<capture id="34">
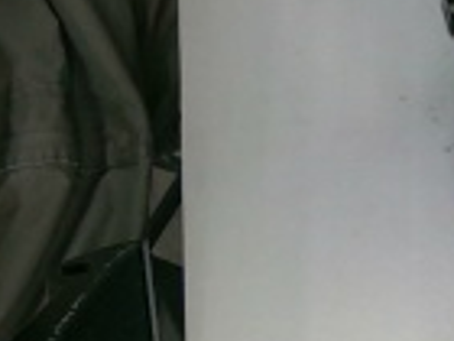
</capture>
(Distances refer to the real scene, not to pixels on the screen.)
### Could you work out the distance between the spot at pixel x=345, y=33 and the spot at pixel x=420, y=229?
approx. 3.8 inches

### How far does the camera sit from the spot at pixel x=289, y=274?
approx. 12.3 inches

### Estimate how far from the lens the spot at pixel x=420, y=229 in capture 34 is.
approx. 11.9 inches

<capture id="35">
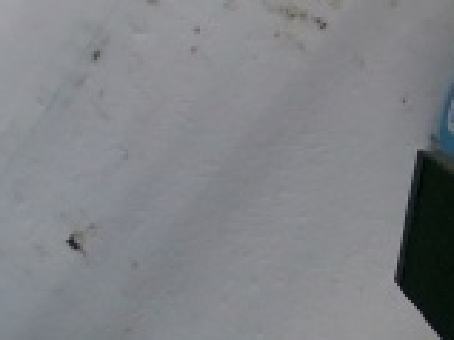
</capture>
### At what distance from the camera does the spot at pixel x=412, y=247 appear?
approx. 4.9 inches

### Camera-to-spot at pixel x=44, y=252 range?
approx. 9.4 inches

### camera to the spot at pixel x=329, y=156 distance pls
approx. 10.0 inches

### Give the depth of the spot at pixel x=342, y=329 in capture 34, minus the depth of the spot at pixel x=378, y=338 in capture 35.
2.1 inches

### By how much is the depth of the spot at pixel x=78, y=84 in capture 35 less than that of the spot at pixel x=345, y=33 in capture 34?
3.2 inches

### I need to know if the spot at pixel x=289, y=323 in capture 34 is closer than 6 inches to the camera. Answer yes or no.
no

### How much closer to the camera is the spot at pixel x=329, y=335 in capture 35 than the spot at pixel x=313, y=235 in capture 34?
2.6 inches

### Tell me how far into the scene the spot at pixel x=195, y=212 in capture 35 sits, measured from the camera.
approx. 9.7 inches

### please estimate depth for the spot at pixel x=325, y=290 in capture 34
approx. 12.0 inches

